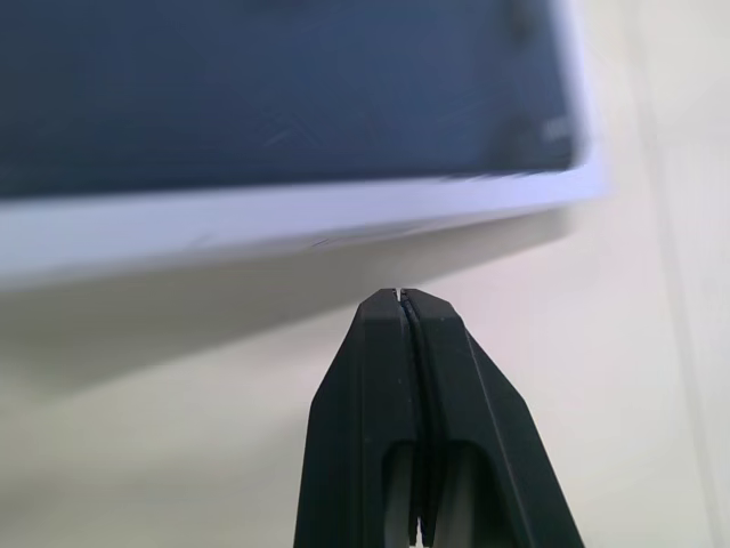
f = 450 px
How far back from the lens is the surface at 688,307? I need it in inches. 8.6
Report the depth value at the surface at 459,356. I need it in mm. 70
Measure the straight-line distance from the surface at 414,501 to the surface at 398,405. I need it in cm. 1.4
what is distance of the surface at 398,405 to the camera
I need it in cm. 6.4
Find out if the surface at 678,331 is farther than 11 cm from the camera Yep
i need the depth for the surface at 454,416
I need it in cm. 6.2
